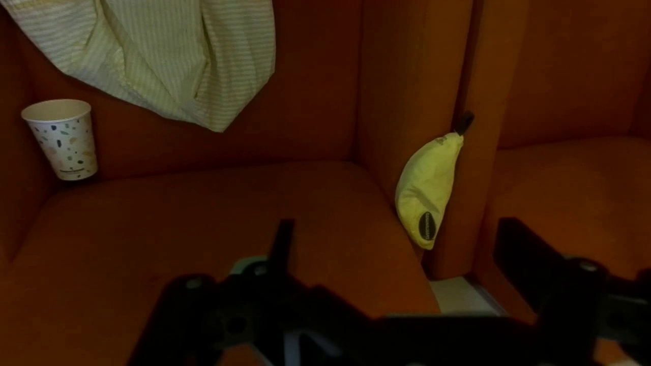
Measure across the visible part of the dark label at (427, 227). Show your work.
Actual size ≈ 5.0 cm
Opposite edges: (427, 211), (427, 240)
Size in the image = 240 − 211 = 29 px
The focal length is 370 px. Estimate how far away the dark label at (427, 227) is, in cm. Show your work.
Depth = focal length × actual size / size in the image = 370 × 5.0 / 29 = 63.8 cm
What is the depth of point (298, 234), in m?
0.584
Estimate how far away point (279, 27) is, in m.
0.629
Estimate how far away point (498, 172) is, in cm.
76.3
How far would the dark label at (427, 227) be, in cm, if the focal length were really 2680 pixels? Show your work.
Depth = focal length × actual size / size in the image = 2680 × 5.0 / 29 = 462.1 cm
